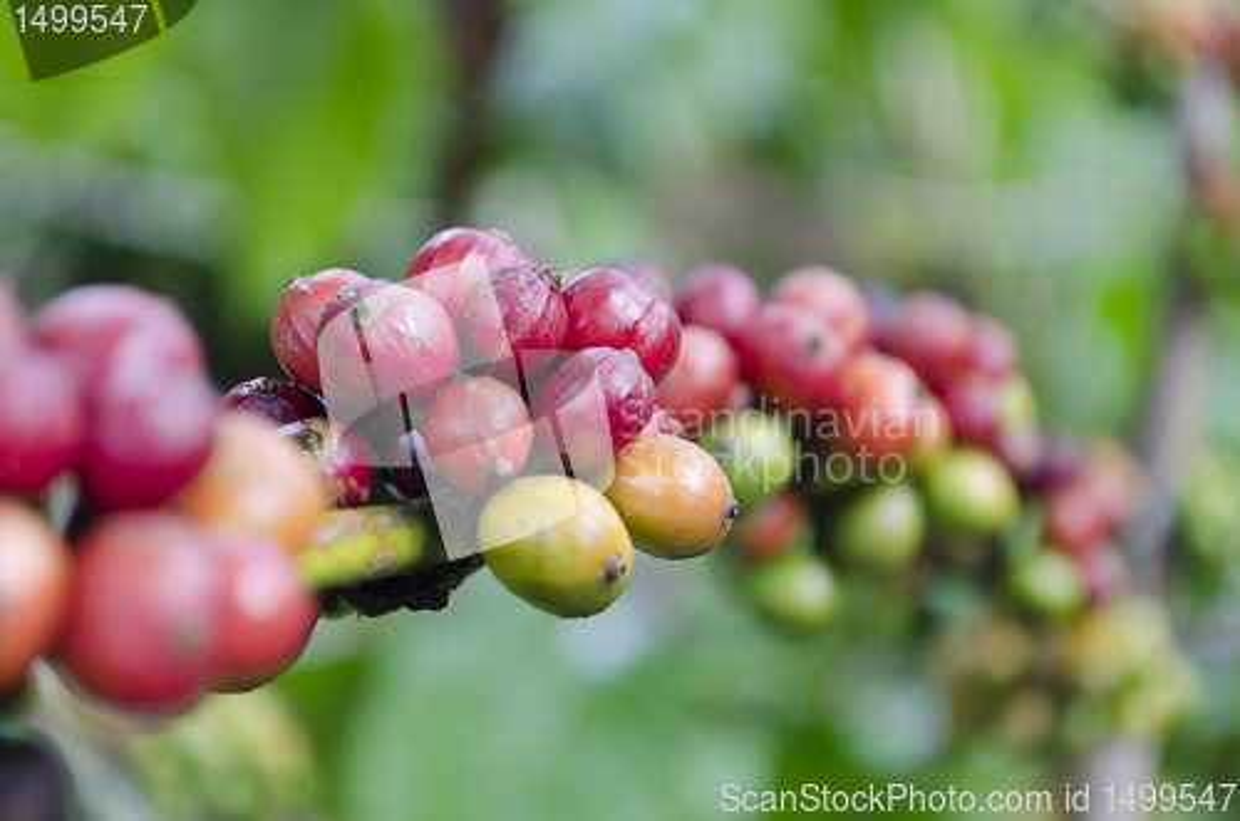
Find the depth of the coffee cherry seen at (145, 611). In cm, please.
11.3

Range to the spot at pixel (653, 343) (cm)?
15.4

how far is the spot at pixel (579, 465) from the coffee cherry seen at (145, 611) in real life
In cm, please.
4.6

Tell me the distance between the camera and the cluster of coffee cherries seen at (918, 482). In cm, please.
23.4

Tell me the distance from the viewpoint to the spot at pixel (1080, 683). In cm, please.
29.2

Work out how far the spot at pixel (150, 685) is from the camera's viewpoint. In cm, please.
11.3

